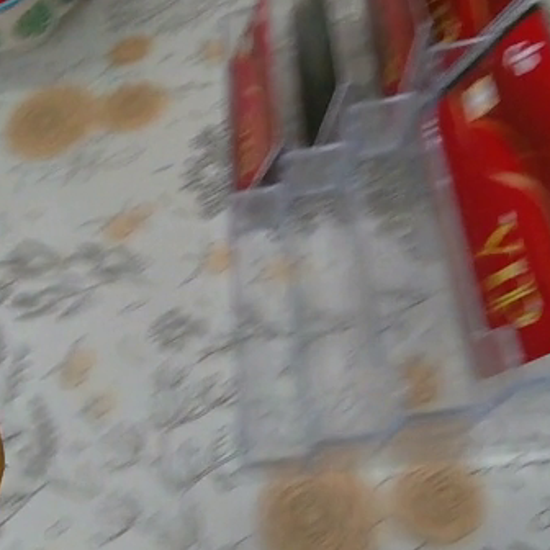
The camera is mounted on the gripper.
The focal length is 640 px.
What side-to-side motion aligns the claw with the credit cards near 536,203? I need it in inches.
right: 2

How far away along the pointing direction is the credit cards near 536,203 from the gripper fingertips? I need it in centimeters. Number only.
7

